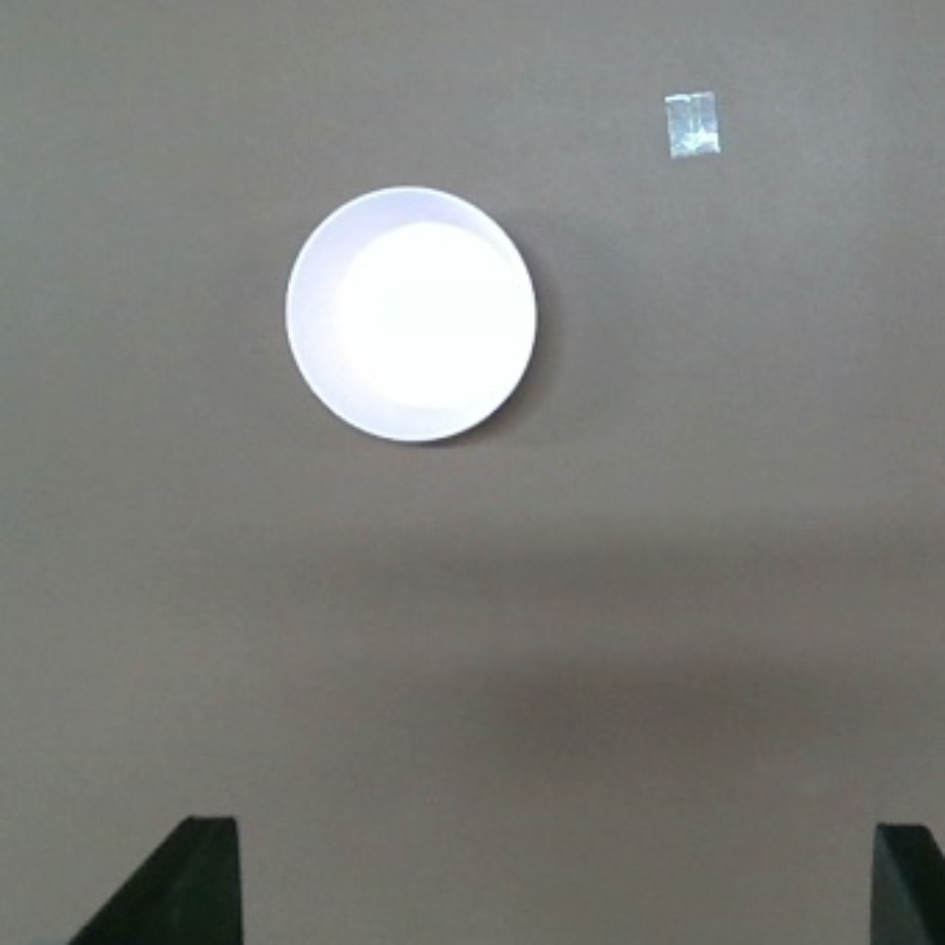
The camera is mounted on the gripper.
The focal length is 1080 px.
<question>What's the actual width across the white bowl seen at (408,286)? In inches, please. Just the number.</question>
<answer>4.9</answer>
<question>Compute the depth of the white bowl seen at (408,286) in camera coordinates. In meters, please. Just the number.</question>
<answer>0.547</answer>
